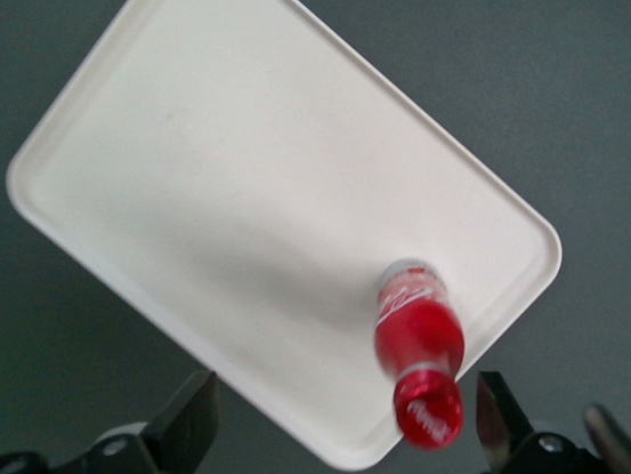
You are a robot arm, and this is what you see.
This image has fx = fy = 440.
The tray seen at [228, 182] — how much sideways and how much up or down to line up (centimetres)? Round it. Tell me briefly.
Move the gripper 10 cm left and 6 cm up.
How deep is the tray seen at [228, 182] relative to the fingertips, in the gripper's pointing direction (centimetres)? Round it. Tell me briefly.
Something like 19 cm.
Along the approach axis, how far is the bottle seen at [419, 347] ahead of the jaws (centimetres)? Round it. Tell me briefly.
Approximately 5 cm.
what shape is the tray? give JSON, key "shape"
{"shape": "rectangle with rounded corners"}
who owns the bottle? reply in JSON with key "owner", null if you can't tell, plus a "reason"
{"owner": null, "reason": "can't tell who owns it from a photo"}
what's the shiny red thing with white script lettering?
a Coca-Cola bottle
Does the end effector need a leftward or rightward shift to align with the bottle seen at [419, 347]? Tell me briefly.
The bottle seen at [419, 347]? right.
